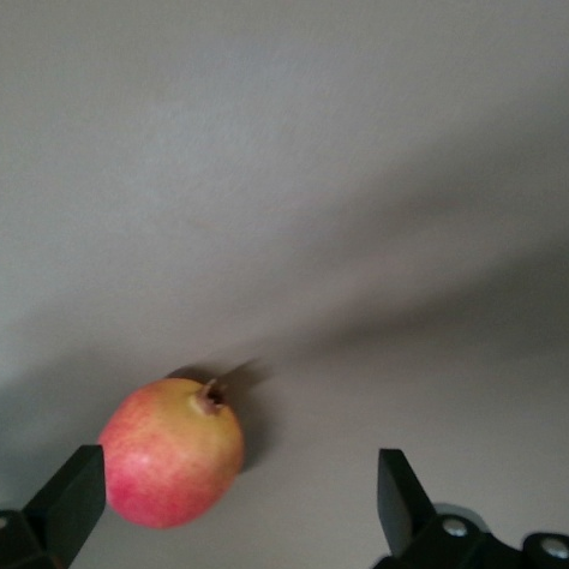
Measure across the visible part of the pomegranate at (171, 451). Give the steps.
Real size ~ 7.5 cm
Edge pixels: (162, 380), (182, 523)
Apparent size = sqrt((182 - 162)**2 + (523 - 380)**2) = 144 px
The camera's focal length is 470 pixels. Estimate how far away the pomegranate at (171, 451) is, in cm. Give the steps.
Distance = focal length * real size / apparent size = 470 * 7.5 / 144 = 24.5 cm
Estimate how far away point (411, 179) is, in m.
0.230
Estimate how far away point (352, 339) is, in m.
0.258
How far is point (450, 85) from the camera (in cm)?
21.7
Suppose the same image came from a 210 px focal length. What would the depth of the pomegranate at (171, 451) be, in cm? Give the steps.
Distance = focal length * real size / apparent size = 210 * 7.5 / 144 = 10.9 cm
